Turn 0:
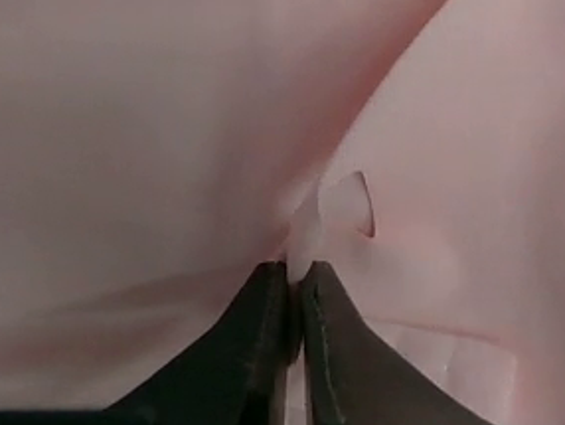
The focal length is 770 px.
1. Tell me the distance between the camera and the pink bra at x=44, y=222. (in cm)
Approx. 13.5 cm.
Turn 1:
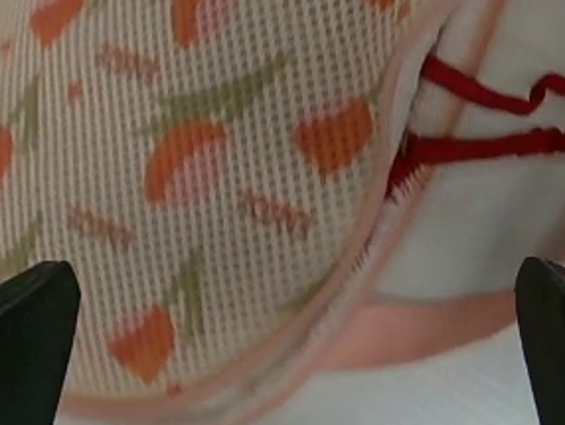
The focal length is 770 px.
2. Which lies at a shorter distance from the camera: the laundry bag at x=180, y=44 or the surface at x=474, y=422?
The laundry bag at x=180, y=44.
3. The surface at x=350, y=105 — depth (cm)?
Approx. 20.4 cm.
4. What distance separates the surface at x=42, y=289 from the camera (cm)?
Approx. 13.4 cm.
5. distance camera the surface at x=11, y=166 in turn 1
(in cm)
Approx. 24.3 cm.
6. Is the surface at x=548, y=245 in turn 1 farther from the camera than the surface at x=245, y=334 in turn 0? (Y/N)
Y.
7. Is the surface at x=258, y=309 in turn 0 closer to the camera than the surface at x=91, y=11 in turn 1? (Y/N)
Y.
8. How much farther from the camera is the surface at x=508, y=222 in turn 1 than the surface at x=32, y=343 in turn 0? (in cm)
10.8 cm.
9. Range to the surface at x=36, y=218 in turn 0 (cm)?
Approx. 13.5 cm.
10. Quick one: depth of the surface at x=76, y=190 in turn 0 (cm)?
Approx. 13.4 cm.
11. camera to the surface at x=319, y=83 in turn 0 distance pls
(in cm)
Approx. 13.5 cm.
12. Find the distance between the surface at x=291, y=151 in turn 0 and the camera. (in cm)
Approx. 13.9 cm.
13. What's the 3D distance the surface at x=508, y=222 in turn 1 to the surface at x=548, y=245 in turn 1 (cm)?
Approx. 1.4 cm.
